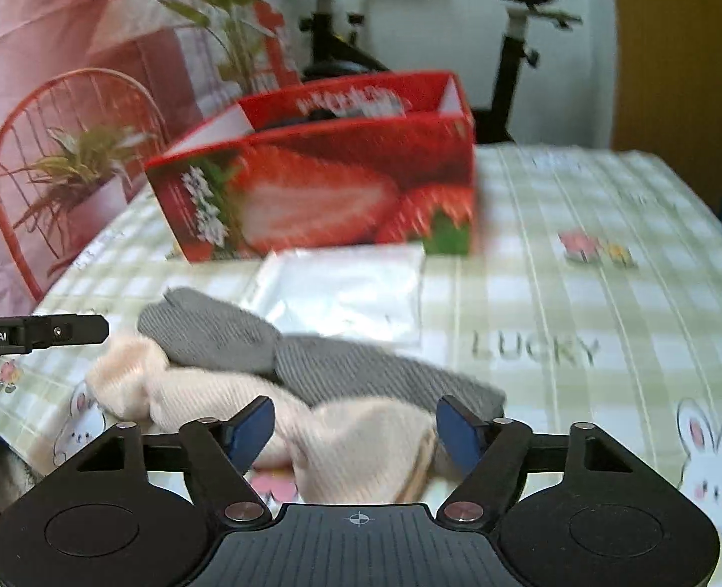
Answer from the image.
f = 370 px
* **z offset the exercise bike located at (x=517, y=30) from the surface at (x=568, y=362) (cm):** 53
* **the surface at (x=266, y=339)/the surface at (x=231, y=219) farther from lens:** surface at (x=231, y=219)
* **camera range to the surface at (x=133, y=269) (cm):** 42
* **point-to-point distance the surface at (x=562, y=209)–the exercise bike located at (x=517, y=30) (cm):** 75
